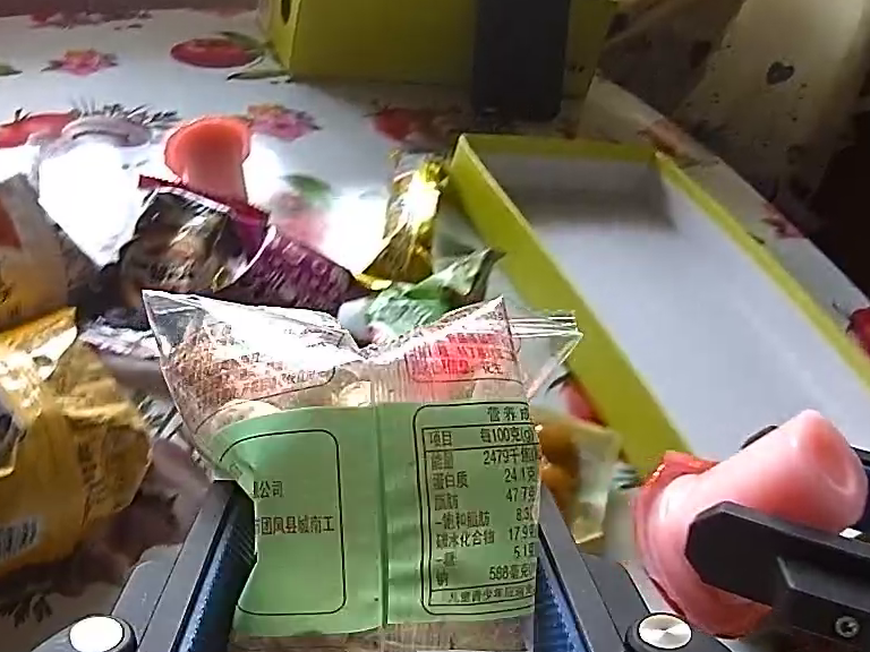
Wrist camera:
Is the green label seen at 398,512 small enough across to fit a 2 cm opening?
nope
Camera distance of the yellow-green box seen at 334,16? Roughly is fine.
Its depth is about 47 cm.
